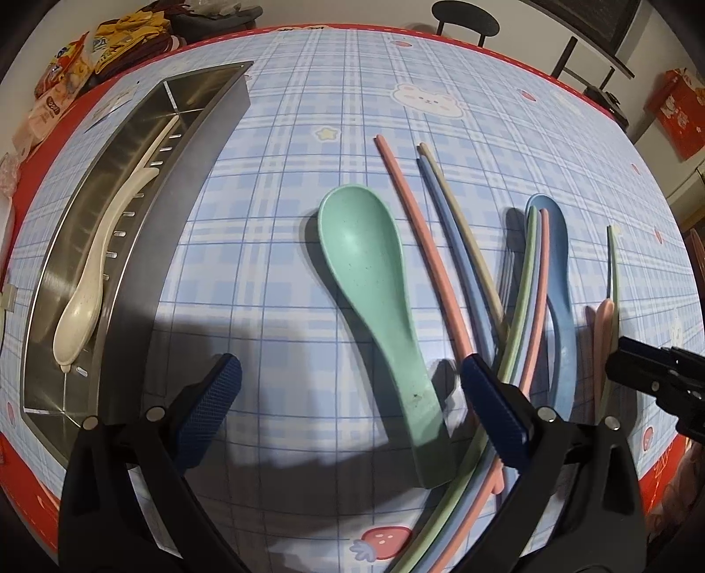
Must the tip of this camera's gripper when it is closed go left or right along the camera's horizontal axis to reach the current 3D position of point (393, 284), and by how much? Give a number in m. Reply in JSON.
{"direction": "right", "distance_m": 0.018}

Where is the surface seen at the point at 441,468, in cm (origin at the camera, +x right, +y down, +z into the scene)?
(3.7, 7.7, 8.9)

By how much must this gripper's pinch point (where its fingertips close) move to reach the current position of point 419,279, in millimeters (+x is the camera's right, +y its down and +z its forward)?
(34, -36, 3)

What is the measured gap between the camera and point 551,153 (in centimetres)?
19.1

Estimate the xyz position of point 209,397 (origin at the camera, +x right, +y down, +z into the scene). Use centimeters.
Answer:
(-4.9, 4.0, 7.9)

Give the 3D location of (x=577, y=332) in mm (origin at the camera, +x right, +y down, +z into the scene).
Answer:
(145, 32, 128)

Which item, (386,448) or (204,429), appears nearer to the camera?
(204,429)

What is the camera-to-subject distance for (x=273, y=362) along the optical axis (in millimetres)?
115

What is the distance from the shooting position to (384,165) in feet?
0.526

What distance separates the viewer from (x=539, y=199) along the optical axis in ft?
0.448

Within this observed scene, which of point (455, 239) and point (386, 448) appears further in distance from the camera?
point (455, 239)

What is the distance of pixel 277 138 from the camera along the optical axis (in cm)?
16.5

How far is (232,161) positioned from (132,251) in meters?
0.097

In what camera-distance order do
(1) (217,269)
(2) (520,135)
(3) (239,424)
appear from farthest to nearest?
(2) (520,135), (1) (217,269), (3) (239,424)

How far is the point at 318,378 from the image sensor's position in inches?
4.49

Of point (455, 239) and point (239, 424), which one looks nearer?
point (239, 424)

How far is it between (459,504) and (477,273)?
11.9 centimetres

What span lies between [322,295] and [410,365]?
53 mm

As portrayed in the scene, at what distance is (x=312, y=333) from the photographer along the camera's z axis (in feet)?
0.397

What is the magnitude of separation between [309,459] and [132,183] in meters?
0.198

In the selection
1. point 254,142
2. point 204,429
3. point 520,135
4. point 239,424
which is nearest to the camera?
point 204,429

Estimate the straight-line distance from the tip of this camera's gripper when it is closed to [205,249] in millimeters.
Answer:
96

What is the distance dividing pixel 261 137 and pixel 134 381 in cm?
17.3

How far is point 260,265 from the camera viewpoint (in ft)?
0.431

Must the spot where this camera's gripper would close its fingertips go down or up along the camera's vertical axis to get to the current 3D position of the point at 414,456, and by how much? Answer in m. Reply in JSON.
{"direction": "down", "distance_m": 0.035}

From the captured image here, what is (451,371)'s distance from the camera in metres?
0.118

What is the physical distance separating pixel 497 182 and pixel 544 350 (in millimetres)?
118
